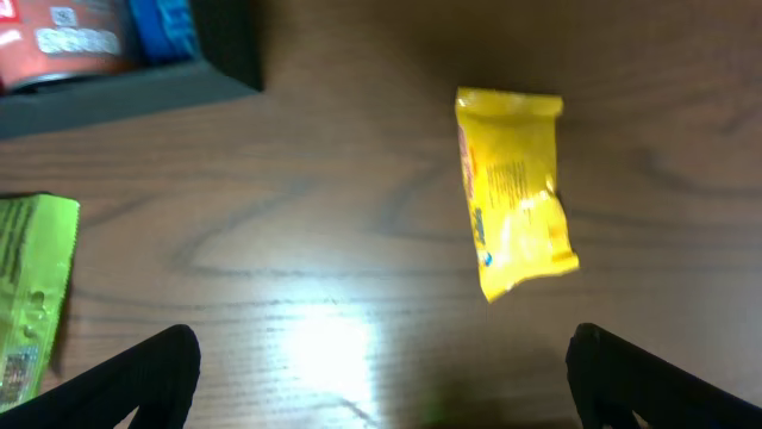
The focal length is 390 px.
**Question:** With a gradient filter shading the upper part of the frame, which of the packet at pixel (38, 218) or the yellow snack pack receives heavier shading?
**Answer:** the yellow snack pack

**Question:** Sweeping the gripper from the image's left edge toward its right edge, which object does it meet first, the packet at pixel (38, 218) or the yellow snack pack?
**Answer:** the packet

**Question:** From the camera's view, if a tape measure were pulled out from the gripper to reach the yellow snack pack, which way would it extend, left or right?
**Answer:** right

**Question:** I want a half-size crop that includes the packet at pixel (38, 218). Which half do I discard, left or right?
**Answer:** right

